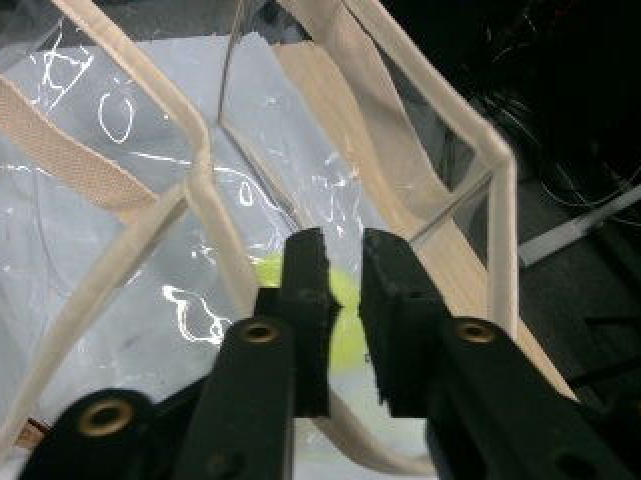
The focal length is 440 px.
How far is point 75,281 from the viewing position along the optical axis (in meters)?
0.279

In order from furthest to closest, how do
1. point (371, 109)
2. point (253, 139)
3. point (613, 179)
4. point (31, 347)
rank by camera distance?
point (613, 179)
point (253, 139)
point (31, 347)
point (371, 109)

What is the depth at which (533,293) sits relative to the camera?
133.4cm

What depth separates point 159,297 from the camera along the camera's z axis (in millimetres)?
294

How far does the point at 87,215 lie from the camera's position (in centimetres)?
30.2

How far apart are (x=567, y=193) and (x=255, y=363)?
5.943 ft

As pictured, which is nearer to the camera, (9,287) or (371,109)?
(371,109)

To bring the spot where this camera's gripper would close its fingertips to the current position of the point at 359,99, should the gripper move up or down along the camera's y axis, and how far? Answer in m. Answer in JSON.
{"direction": "up", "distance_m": 0.085}

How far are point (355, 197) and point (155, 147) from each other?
7.03 inches

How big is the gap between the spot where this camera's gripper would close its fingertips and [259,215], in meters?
0.247

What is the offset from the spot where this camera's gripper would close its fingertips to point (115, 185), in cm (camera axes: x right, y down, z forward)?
(-8.4, -3.0, 5.1)

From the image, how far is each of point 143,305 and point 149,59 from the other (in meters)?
0.179

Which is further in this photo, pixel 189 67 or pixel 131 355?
pixel 189 67

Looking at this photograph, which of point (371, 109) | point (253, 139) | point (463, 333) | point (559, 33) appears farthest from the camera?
point (559, 33)

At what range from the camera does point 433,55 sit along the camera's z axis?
5.039 ft

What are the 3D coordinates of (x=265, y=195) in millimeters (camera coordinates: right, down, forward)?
(-46, -37, 360)

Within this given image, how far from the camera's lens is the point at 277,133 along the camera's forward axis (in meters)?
0.405

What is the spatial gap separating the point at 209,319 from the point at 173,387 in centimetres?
5.0

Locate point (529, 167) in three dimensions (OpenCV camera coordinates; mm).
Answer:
(767, -269, 1620)

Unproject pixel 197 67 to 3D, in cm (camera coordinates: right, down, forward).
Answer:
(-11.6, -16.3, 40.5)

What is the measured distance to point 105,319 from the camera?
0.902 ft

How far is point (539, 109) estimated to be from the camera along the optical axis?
1775mm

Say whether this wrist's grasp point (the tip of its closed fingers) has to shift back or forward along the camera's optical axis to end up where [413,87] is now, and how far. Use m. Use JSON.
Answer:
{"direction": "forward", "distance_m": 0.069}

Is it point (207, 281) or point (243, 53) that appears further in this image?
point (243, 53)

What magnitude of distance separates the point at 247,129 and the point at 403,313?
0.343 metres

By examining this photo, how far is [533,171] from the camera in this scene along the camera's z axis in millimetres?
1613

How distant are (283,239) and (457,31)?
4.586ft
